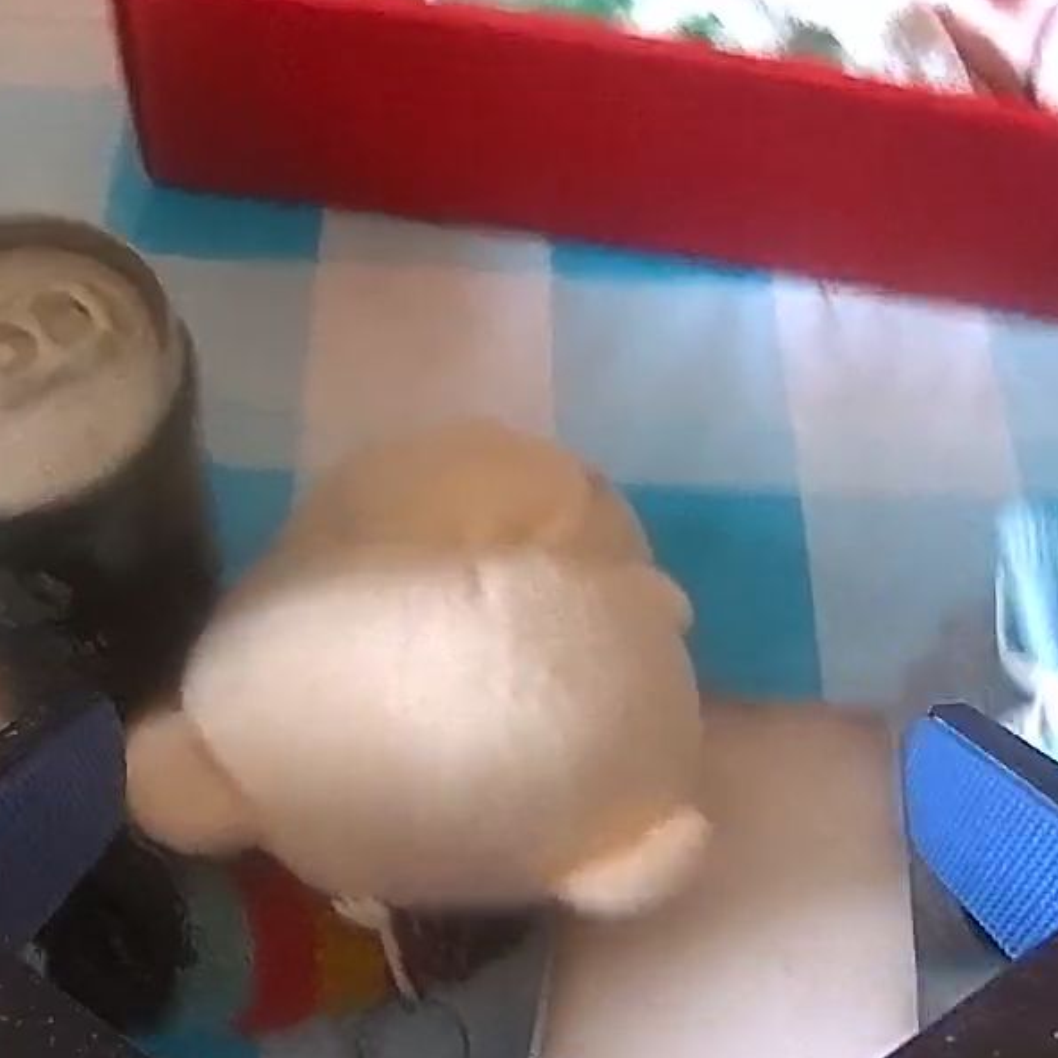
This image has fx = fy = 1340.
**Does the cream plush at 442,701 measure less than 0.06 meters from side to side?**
Nope.

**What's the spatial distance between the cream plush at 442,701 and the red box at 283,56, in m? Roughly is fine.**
About 0.16 meters.

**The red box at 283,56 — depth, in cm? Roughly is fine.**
About 28 centimeters.

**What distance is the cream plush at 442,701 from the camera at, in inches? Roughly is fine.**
About 8 inches.

